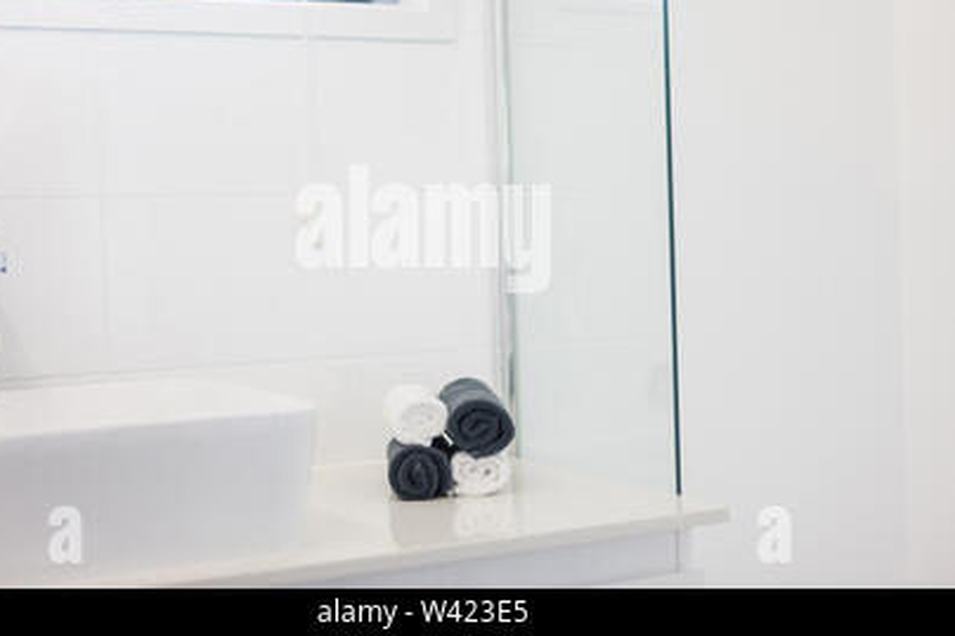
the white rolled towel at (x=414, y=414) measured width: 0.06 metres
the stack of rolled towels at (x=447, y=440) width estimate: 0.13 metres
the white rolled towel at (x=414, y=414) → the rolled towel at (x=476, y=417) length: 0.06 metres
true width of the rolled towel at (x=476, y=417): 0.06 metres
